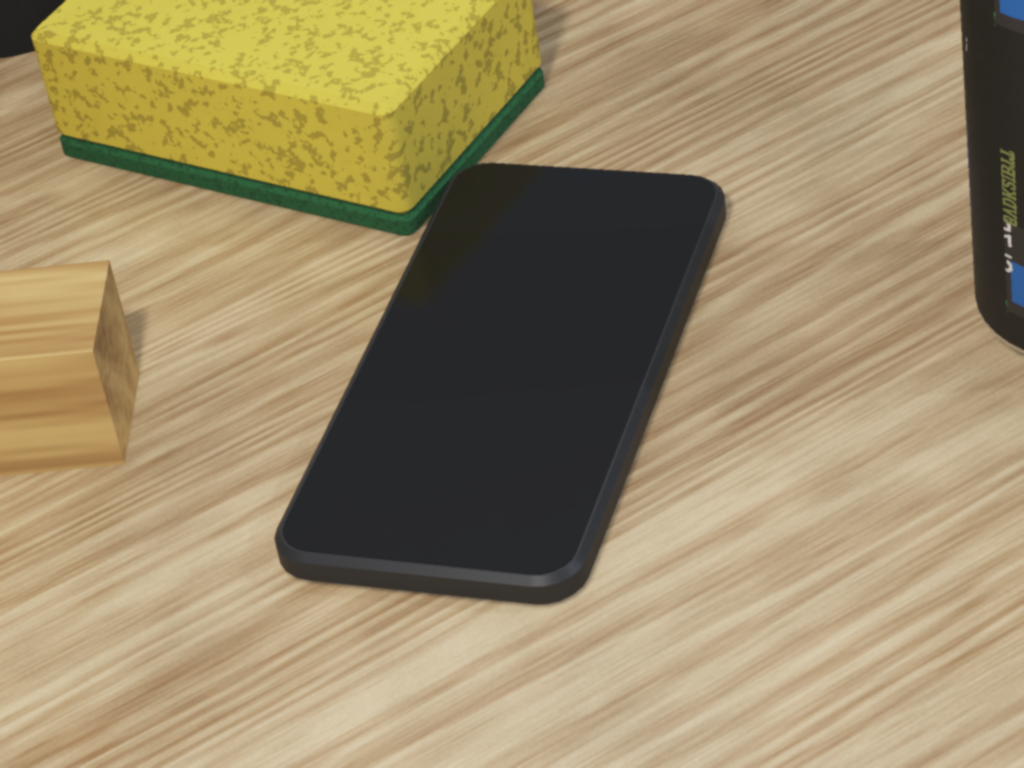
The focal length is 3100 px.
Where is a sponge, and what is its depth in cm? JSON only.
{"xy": [293, 95], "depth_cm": 73.1}
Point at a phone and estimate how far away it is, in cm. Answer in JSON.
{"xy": [506, 385], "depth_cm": 68.2}
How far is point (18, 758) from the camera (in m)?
0.624
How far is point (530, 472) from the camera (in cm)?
65.8
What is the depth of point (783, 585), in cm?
63.3
